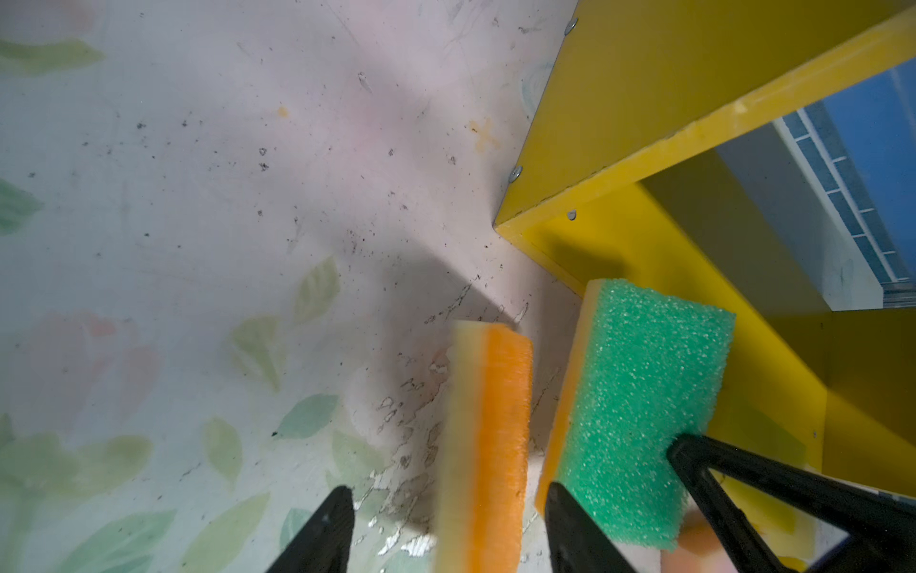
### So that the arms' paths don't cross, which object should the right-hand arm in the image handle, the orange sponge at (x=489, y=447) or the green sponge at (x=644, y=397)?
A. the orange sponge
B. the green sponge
B.

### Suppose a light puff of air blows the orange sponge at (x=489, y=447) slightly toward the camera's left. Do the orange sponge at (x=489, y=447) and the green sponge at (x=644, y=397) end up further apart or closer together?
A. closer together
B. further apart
B.

